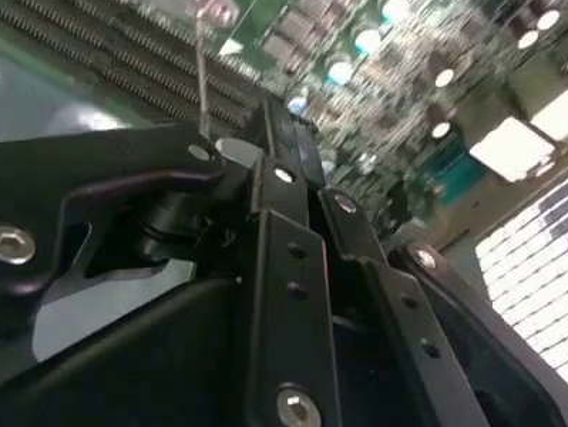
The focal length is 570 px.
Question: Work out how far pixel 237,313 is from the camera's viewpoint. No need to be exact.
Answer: 8 cm

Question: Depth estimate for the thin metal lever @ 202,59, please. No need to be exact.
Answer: 20 cm

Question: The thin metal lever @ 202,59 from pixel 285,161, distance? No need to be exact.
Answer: 9 cm

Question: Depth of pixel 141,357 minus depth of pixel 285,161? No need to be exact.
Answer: -6 cm

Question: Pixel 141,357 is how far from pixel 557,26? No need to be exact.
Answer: 18 cm

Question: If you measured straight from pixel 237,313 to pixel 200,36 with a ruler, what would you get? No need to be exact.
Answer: 14 cm

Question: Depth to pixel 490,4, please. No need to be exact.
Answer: 19 cm

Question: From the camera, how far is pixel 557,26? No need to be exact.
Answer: 19 cm

